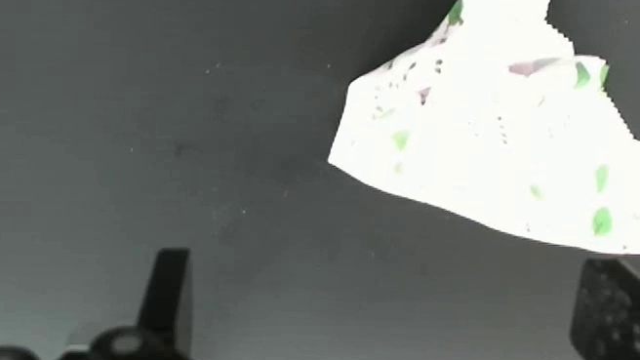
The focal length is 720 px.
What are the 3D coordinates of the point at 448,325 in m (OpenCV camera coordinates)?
(0.078, 0.090, 0.449)

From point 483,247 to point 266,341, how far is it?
6.11 inches

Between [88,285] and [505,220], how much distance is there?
0.882 ft

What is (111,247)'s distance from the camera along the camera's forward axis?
44.9cm

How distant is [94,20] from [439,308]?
26.3 centimetres

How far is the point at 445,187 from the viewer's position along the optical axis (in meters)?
0.387

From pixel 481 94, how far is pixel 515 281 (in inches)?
5.95

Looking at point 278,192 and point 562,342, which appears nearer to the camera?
point 278,192

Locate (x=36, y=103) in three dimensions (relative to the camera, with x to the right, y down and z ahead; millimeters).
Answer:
(-165, -45, 405)

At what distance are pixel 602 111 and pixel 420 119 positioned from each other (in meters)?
0.089

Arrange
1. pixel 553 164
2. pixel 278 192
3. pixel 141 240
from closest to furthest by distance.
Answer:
pixel 553 164
pixel 278 192
pixel 141 240

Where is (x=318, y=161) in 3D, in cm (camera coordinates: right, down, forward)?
(-0.1, -1.0, 40.3)

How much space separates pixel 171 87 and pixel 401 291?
0.604 feet

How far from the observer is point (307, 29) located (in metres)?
0.367

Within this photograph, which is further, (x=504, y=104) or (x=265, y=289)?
(x=265, y=289)

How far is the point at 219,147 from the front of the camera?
40.6 centimetres

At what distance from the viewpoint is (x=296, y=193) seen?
1.359ft

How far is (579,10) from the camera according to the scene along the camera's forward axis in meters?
0.349

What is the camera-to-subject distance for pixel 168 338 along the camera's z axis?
123mm

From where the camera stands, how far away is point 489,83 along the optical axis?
0.312 m

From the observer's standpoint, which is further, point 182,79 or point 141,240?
point 141,240

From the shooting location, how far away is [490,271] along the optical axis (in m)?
0.426

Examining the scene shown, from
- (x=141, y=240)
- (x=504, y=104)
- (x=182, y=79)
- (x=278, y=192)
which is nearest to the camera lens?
(x=504, y=104)
